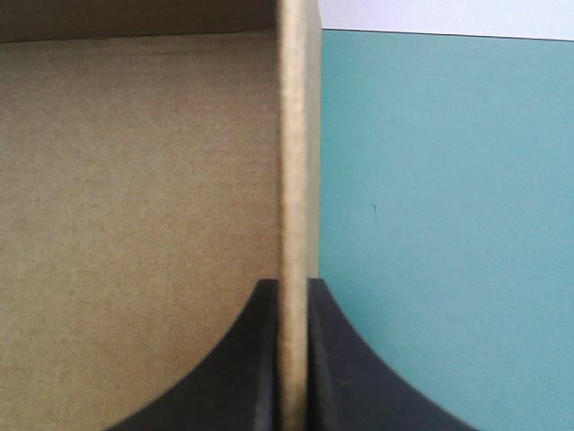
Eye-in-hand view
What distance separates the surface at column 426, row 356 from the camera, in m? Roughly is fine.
About 0.37 m from the camera.
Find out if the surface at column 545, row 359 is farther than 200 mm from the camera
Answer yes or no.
yes
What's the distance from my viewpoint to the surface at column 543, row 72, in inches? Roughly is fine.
The camera is 18 in from the surface at column 543, row 72.
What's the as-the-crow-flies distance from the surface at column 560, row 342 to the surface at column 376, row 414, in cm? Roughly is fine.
They're about 37 cm apart.
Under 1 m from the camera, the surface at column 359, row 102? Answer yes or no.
yes
